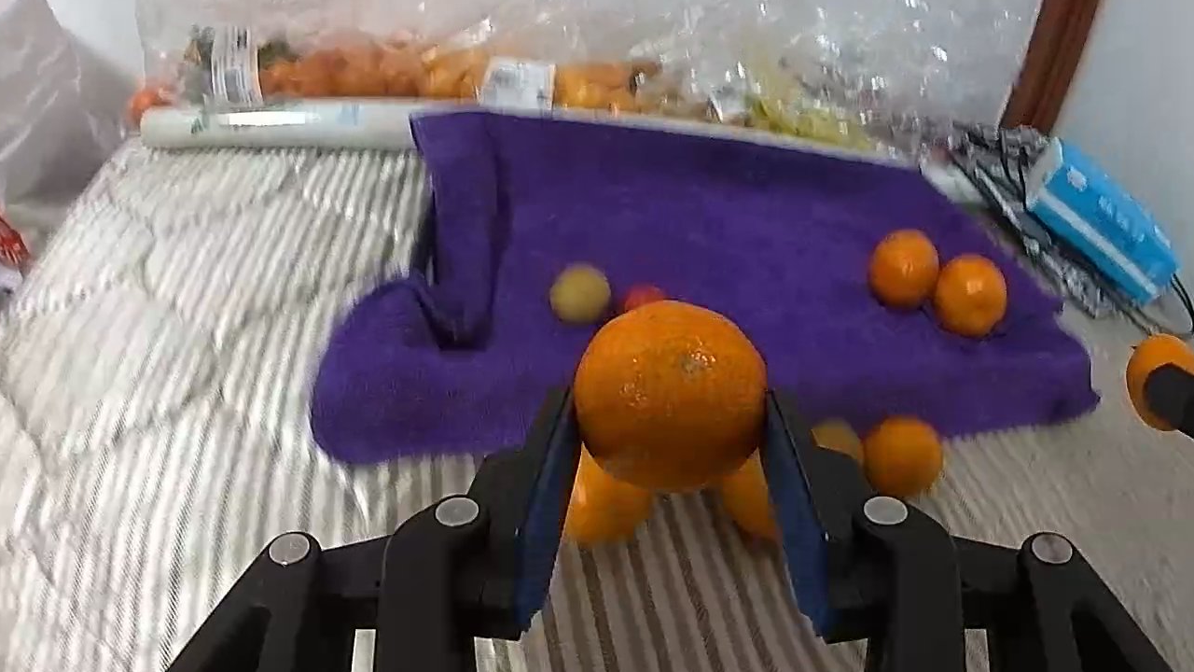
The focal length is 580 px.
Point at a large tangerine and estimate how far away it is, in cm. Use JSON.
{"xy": [670, 398], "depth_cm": 10.5}
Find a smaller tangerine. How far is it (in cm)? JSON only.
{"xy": [1149, 359], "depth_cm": 14.7}
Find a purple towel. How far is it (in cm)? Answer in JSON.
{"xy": [726, 225], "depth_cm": 34.0}
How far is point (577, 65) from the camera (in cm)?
41.7
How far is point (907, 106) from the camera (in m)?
0.403
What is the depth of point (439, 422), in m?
0.174
